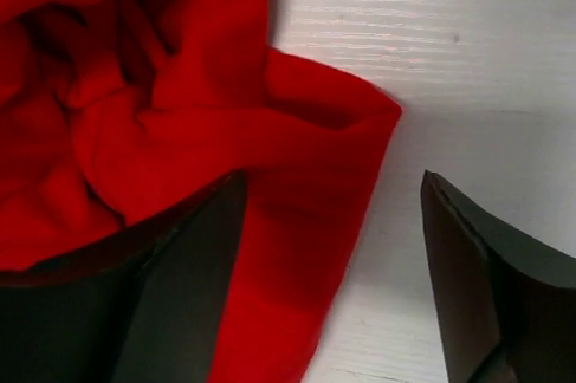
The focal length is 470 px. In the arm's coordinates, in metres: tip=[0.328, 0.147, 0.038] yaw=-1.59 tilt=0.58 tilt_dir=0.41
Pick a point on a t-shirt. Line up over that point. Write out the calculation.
T-shirt: at (128, 56)
Going straight down, the gripper lands at: (338, 176)
Error right in the picture: about -0.075 m
Error up in the picture: about 0.037 m
Picture right, in the arm's axes = (cos(yaw), sin(yaw)) = (cos(-1.59), sin(-1.59)) = (-0.019, -1.000)
Picture up, in the arm's axes = (-sin(yaw), cos(yaw)) = (1.000, -0.019)
Move = error right * picture right + error up * picture up = -0.075 * (-0.019, -1.000) + 0.037 * (1.000, -0.019) = (0.038, 0.074) m
Goal = tip + move = (0.328, 0.147) + (0.038, 0.074) = (0.366, 0.221) m
Distance to move = sqrt(0.038^2 + 0.074^2) = 0.083 m
Lined up before the move (within 0.02 m)? 0.083 >= 0.02, so no
